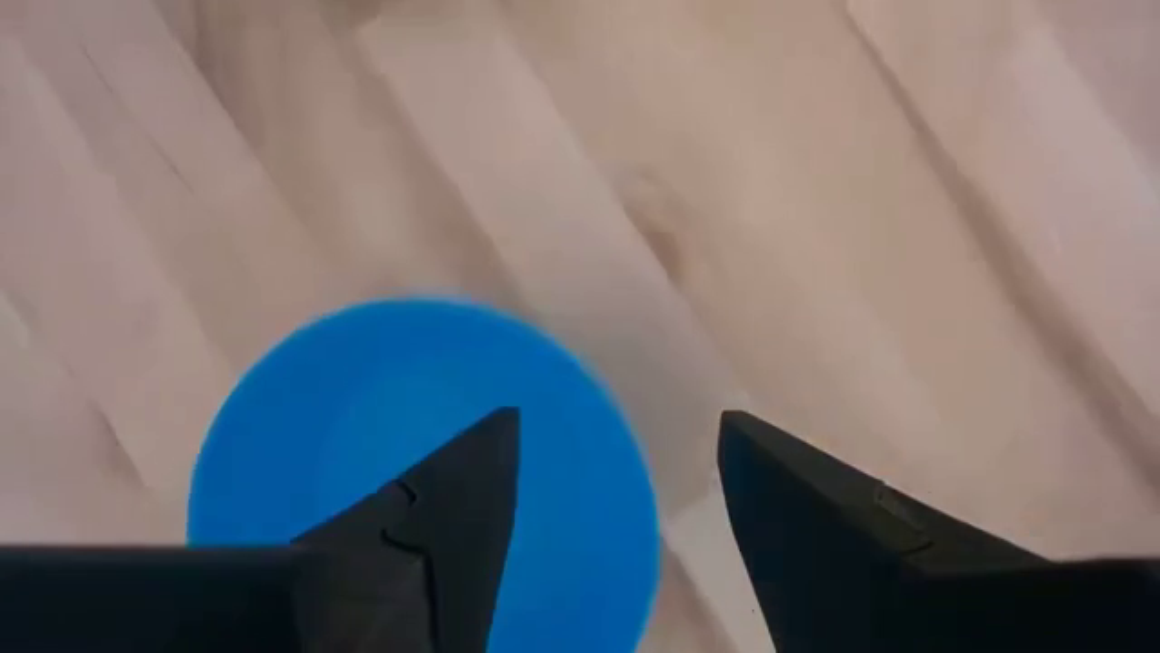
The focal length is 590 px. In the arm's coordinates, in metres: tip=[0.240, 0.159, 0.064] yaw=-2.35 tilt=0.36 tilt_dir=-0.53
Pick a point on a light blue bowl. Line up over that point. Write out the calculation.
Light blue bowl: pixel (396, 370)
Where the gripper would land: (631, 385)
Offset right in the image ≈ -0.073 m
Offset up in the image ≈ 0.005 m
Image right, in the arm's axes = (cos(yaw), sin(yaw)) = (cos(-2.35), sin(-2.35)) = (-0.703, -0.711)
Image up, in the arm's axes = (-sin(yaw), cos(yaw)) = (0.711, -0.703)
Move = offset right × image right + offset up × image up = -0.073 × (-0.703, -0.711) + 0.005 × (0.711, -0.703) = (0.055, 0.048) m
New position = tip + move = (0.240, 0.159) + (0.055, 0.048) = (0.295, 0.207) m
Length of the move = √(0.055² + 0.048²) = 0.073 m
Lined up before moving (within 0.02 m)? 0.073 ≥ 0.02, so no
